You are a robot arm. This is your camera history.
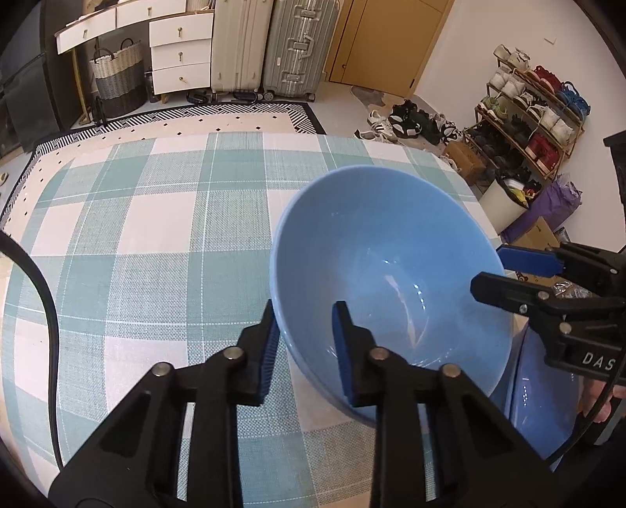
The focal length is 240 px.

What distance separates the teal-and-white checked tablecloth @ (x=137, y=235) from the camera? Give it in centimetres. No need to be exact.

about 19 centimeters

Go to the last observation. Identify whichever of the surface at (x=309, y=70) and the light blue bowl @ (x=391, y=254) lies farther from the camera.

the surface at (x=309, y=70)

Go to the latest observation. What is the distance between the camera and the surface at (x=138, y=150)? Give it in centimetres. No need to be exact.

about 25 centimeters

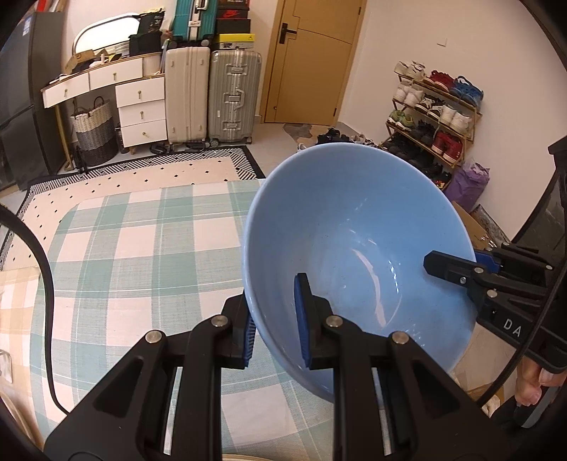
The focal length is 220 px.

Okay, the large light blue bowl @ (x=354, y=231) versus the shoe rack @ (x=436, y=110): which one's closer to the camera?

the large light blue bowl

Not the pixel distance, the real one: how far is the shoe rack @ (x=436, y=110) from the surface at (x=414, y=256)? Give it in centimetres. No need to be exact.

about 169 centimeters

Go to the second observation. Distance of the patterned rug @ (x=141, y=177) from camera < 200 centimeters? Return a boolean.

true

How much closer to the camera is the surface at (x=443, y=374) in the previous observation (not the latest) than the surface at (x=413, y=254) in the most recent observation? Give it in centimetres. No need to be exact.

10 centimeters

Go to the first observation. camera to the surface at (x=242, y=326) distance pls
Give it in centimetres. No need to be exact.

about 17 centimeters

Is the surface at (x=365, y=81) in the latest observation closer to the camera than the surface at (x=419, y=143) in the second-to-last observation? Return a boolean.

false

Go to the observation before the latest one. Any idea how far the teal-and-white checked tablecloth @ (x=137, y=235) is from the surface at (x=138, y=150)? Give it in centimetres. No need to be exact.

about 15 centimeters

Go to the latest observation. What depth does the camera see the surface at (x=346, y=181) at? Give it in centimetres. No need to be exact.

about 17 centimeters

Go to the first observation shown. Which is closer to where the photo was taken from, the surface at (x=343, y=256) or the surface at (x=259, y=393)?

the surface at (x=259, y=393)

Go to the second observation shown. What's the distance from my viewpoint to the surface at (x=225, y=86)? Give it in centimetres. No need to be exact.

about 141 centimeters

